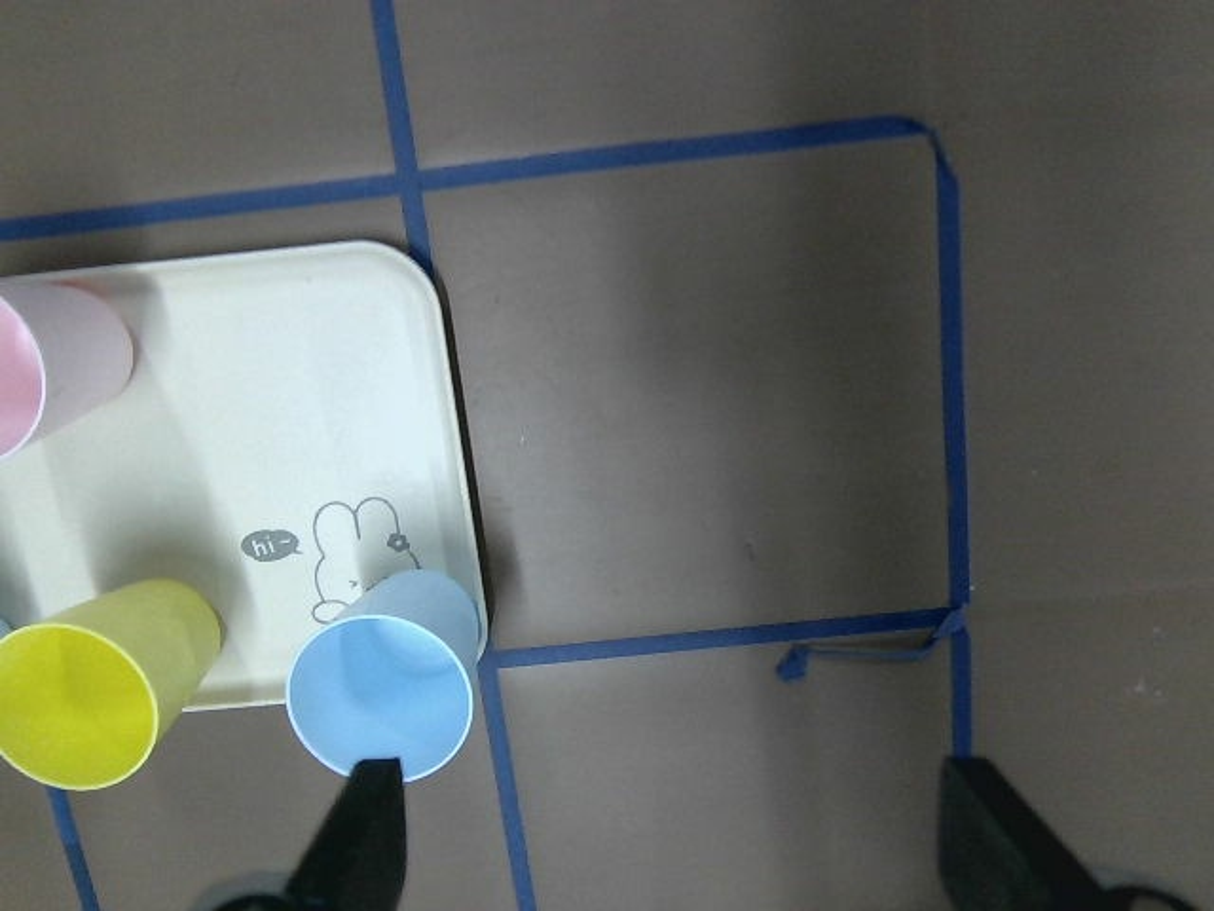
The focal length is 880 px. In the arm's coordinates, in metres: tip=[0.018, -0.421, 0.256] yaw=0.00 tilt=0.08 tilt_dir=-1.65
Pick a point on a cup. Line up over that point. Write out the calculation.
Cup: pixel (99, 678)
Going straight down, the gripper lands at: (644, 472)
Gap right in the picture ≈ -0.255 m
Gap up in the picture ≈ -0.086 m
Picture right, in the arm's axes = (cos(yaw), sin(yaw)) = (cos(0.00), sin(0.00)) = (1.000, 0.000)
Picture up, in the arm's axes = (-sin(yaw), cos(yaw)) = (0.000, 1.000)
Move = gap right * picture right + gap up * picture up = -0.255 * (1.000, 0.000) + (-0.086) * (0.000, 1.000) = (-0.255, -0.086) m
New position = tip + move = (0.018, -0.421) + (-0.255, -0.086) = (-0.237, -0.507) m
Length of the move = sqrt((-0.255)^2 + (-0.086)^2) = 0.269 m
Lined up before the move (within 0.02 m)? 0.269 >= 0.02, so no
